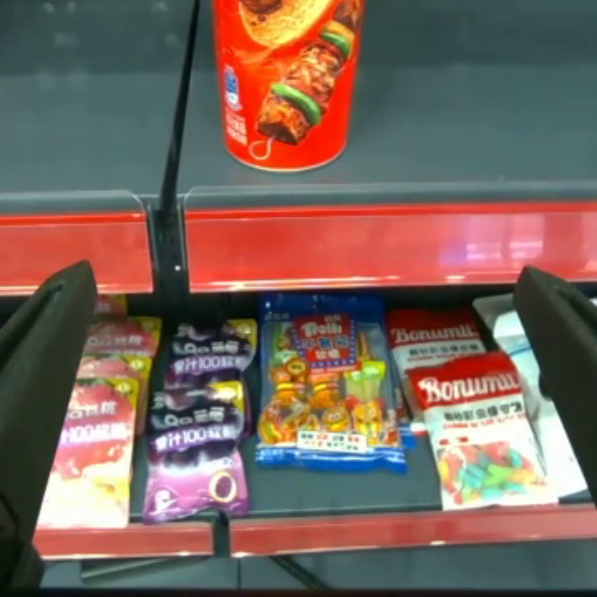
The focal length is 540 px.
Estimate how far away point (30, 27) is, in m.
0.340
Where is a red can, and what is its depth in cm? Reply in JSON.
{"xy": [289, 40], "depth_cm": 19.8}
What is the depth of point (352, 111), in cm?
27.2
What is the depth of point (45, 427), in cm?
9.6
